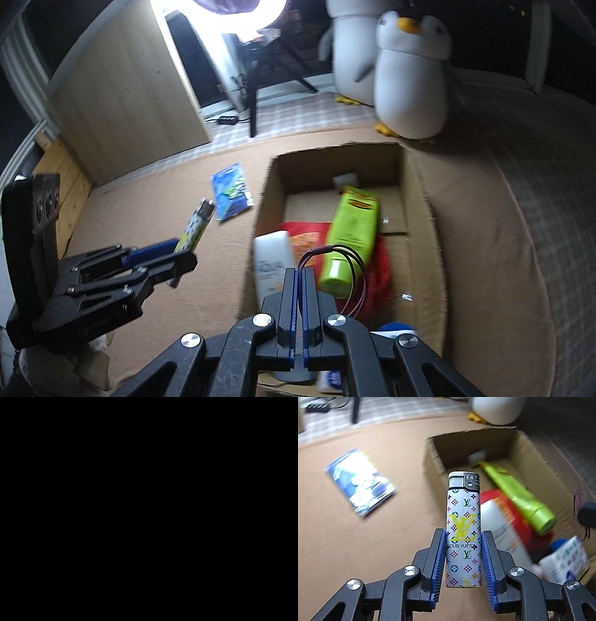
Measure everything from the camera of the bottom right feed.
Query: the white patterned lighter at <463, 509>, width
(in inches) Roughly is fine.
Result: 1in
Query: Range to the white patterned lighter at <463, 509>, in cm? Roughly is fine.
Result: 12cm
